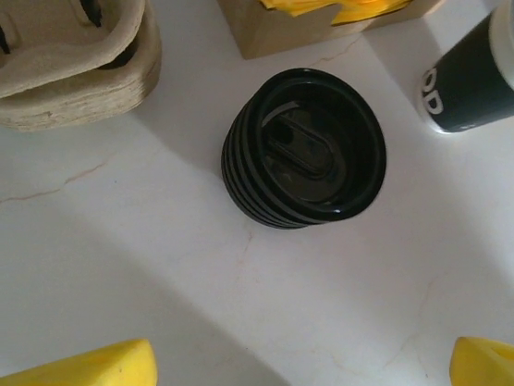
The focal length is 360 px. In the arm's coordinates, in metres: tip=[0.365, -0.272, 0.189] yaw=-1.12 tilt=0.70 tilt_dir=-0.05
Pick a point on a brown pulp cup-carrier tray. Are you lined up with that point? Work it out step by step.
Brown pulp cup-carrier tray: at (75, 56)
Spot straight below the gripper: (210, 309)
Offset right in the picture ≈ -0.073 m
Offset up in the picture ≈ 0.115 m
Picture right, in the arm's axes = (cos(yaw), sin(yaw)) = (cos(-1.12), sin(-1.12)) = (0.436, -0.900)
Picture up, in the arm's axes = (-sin(yaw), cos(yaw)) = (0.900, 0.436)
Move = offset right * picture right + offset up * picture up = -0.073 * (0.436, -0.900) + 0.115 * (0.900, 0.436) = (0.072, 0.116) m
Goal = tip + move = (0.365, -0.272) + (0.072, 0.116) = (0.437, -0.156) m
Distance to move = sqrt(0.072^2 + 0.116^2) = 0.137 m
Lined up (within 0.02 m)? 0.137 >= 0.02, so no
